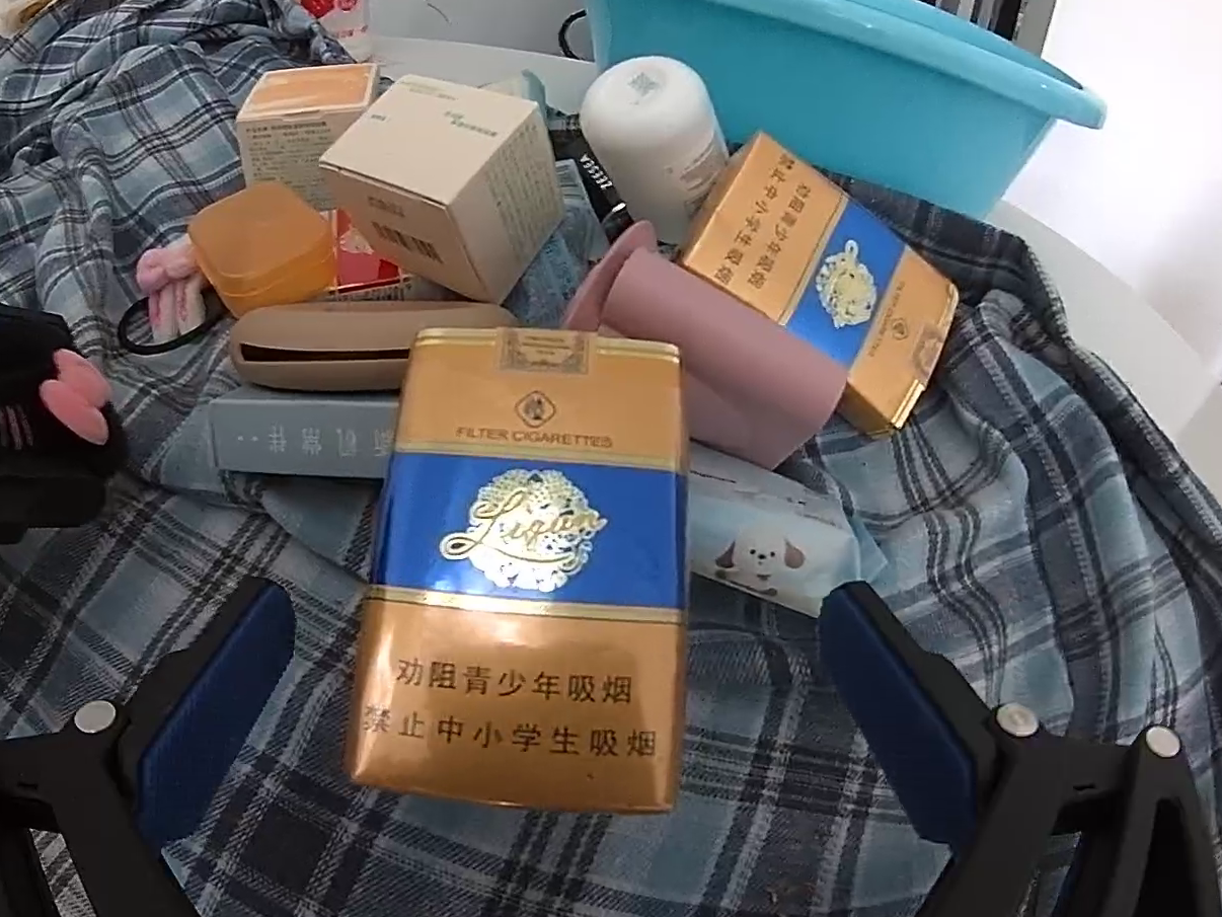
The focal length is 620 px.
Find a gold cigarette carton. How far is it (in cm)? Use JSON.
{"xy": [523, 611], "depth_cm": 9.4}
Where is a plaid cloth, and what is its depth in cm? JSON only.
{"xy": [1047, 533], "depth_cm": 14.1}
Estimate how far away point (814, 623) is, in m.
0.129
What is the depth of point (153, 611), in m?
0.134
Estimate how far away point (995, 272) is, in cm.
17.3
